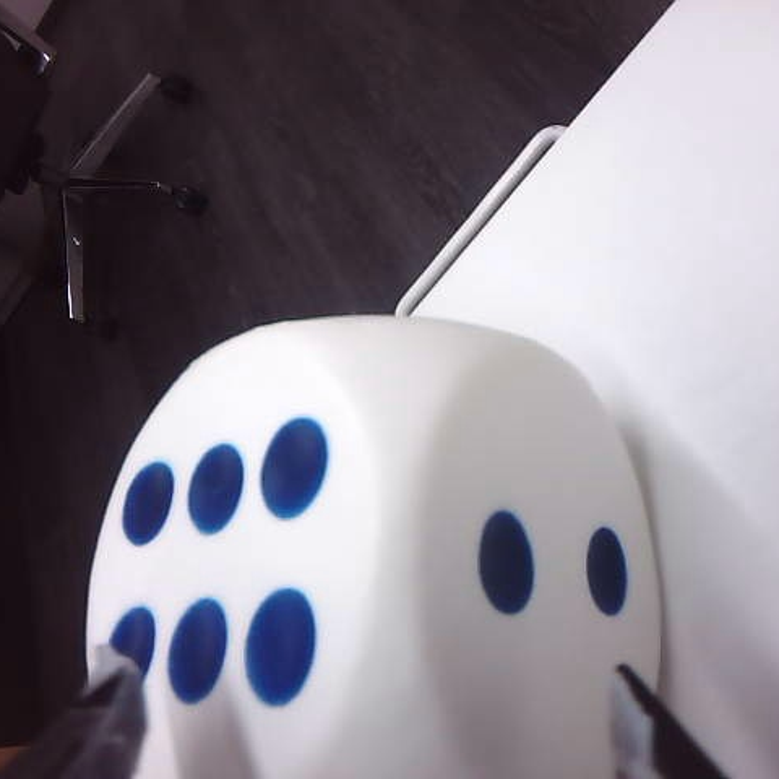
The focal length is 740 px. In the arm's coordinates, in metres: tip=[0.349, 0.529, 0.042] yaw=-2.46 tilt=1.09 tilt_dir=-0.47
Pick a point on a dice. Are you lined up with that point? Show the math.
Dice: pixel (374, 559)
Where the gripper would land if lowered straight down: (389, 675)
Gap right in the image ≈ -0.001 m
Gap up in the image ≈ 0.015 m
Image right, in the arm's axes = (cos(yaw), sin(yaw)) = (cos(-2.46), sin(-2.46)) = (-0.777, -0.630)
Image up, in the arm's axes = (-sin(yaw), cos(yaw)) = (0.630, -0.777)
Move = gap right · image right + gap up · image up = -0.001 · (-0.777, -0.630) + 0.015 · (0.630, -0.777) = (0.010, -0.011) m
New position = tip + move = (0.349, 0.529) + (0.010, -0.011) = (0.359, 0.518) m
Length of the move = √(0.010² + (-0.011)²) = 0.015 m
Lined up (within 0.02 m)? 0.015 < 0.02, so yes
